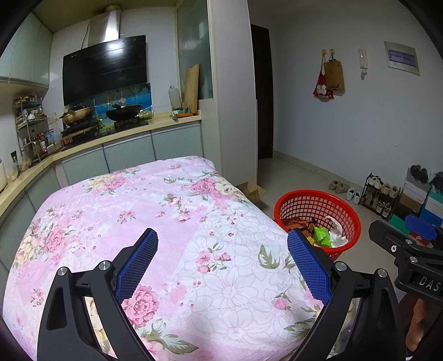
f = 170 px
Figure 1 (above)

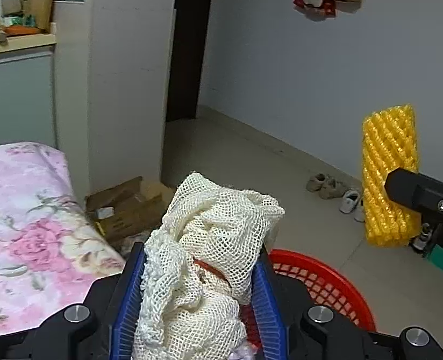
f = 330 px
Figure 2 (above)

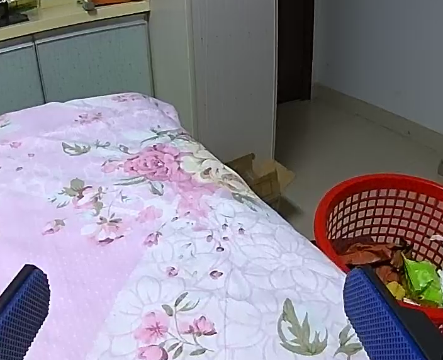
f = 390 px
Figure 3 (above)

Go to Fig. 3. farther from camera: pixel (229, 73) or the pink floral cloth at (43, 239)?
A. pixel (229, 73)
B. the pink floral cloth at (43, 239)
A.

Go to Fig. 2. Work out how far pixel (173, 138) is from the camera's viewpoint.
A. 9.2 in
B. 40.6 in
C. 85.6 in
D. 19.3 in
C.

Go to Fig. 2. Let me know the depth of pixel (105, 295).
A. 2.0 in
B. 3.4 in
B.

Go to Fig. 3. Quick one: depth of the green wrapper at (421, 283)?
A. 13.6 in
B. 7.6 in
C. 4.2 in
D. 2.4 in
A.

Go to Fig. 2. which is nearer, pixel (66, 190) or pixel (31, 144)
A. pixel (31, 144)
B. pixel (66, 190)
B.

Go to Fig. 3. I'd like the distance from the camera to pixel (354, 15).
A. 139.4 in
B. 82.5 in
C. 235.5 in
B.

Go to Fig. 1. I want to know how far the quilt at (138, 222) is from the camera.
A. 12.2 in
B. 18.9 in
A.

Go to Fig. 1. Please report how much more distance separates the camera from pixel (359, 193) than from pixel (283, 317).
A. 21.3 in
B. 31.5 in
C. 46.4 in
C.

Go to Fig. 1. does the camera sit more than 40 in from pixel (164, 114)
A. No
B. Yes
B.

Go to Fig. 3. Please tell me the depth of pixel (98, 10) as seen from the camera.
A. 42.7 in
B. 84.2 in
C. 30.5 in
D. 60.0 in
A.

